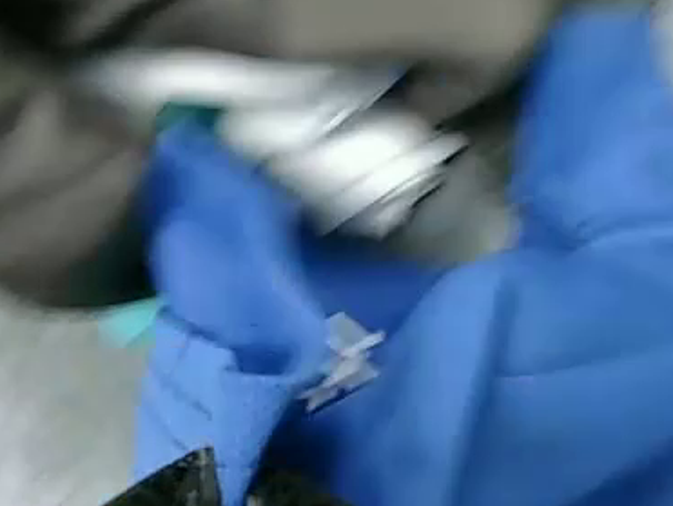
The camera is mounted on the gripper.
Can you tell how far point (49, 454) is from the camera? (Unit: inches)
roughly 9.8 inches
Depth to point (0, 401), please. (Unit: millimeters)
roughly 249 millimeters
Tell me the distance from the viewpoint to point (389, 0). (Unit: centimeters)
roughly 21.1 centimeters
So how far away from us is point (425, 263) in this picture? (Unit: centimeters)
roughly 25.7 centimeters
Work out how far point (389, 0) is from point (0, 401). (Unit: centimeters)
roughly 16.4 centimeters
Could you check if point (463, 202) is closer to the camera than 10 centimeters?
no
